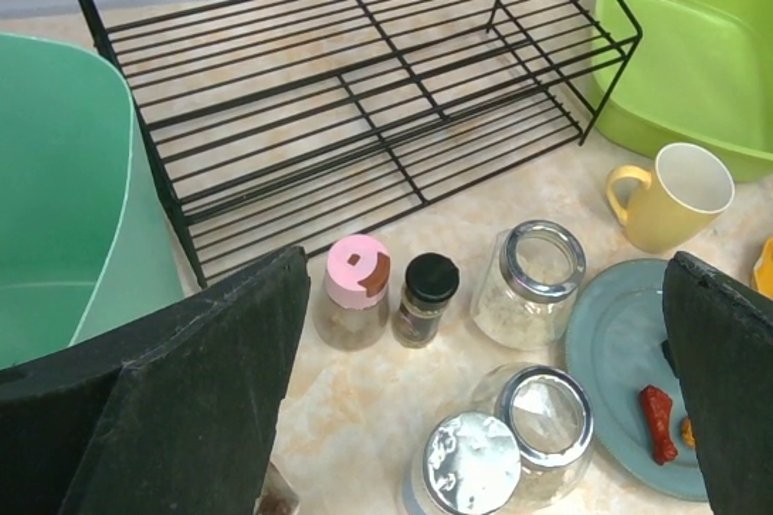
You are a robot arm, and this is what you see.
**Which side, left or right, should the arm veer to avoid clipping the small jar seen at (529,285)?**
Left.

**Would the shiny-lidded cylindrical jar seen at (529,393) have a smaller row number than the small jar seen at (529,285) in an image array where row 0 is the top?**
No.

